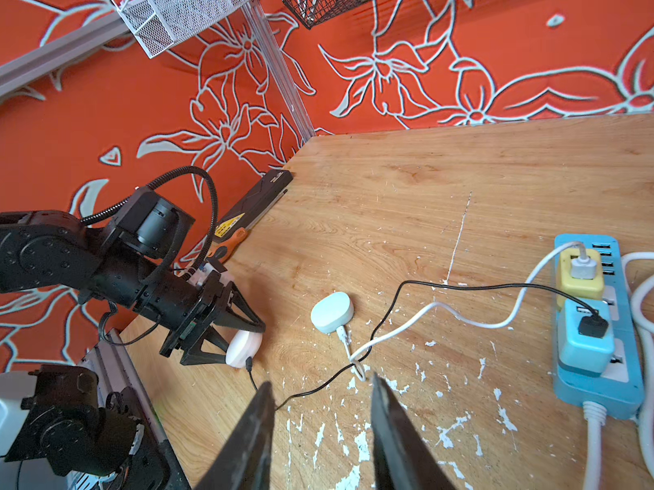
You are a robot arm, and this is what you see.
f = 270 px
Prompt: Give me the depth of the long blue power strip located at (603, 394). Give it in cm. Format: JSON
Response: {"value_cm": 21.2}

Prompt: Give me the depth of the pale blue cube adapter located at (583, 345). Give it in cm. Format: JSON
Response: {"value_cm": 19.8}

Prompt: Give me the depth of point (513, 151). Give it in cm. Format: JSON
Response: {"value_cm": 47.3}

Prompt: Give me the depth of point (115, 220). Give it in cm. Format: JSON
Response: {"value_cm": 27.9}

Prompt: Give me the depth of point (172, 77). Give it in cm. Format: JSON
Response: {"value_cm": 61.9}

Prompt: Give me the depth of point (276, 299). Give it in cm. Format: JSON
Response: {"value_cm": 46.7}

